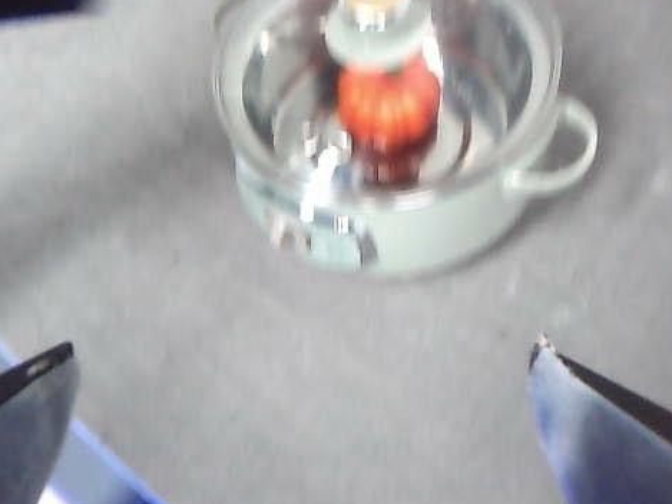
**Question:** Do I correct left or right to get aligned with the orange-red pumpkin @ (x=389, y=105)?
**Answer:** right

